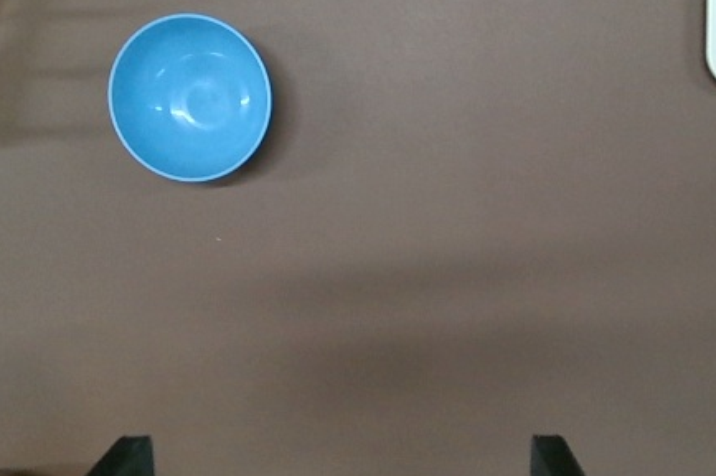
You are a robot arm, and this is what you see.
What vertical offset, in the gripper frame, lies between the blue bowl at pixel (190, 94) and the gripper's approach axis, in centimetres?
up by 12.6 cm

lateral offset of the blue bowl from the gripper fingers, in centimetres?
left by 15.8 cm

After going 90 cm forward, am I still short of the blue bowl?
no

